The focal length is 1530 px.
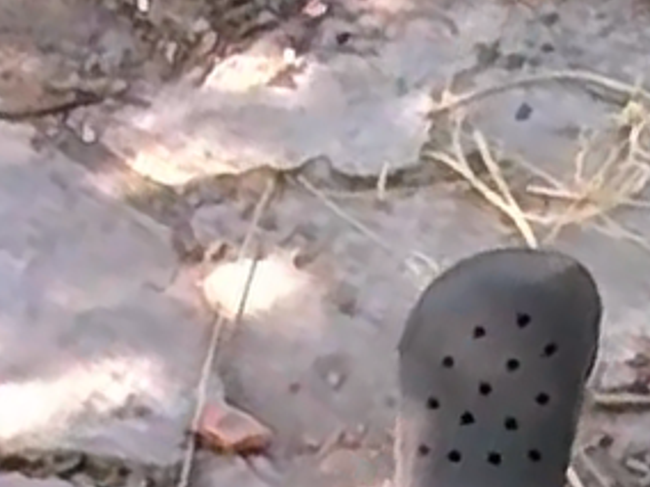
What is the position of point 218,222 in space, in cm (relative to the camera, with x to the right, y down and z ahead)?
(-9.3, -1.8, 134.3)

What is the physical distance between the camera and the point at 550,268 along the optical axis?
0.914 meters

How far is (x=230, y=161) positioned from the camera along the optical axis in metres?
1.402

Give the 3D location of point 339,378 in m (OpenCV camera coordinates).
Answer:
(0.012, 0.107, 1.204)

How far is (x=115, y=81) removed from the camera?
1.516m

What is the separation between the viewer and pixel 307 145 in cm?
140.1

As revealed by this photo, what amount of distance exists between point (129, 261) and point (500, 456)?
0.490 meters

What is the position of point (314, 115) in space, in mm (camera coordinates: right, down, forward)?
(-9, -120, 1431)

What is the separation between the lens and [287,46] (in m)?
1.510

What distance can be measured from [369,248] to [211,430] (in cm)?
23.6

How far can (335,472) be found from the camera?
3.713ft

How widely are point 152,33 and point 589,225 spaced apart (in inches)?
20.46

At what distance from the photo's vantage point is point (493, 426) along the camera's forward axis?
91.2 cm

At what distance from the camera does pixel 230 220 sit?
1343 mm

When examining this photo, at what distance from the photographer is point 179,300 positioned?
1267mm

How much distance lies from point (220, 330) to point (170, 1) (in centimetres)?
47.5

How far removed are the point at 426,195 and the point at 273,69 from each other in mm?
248
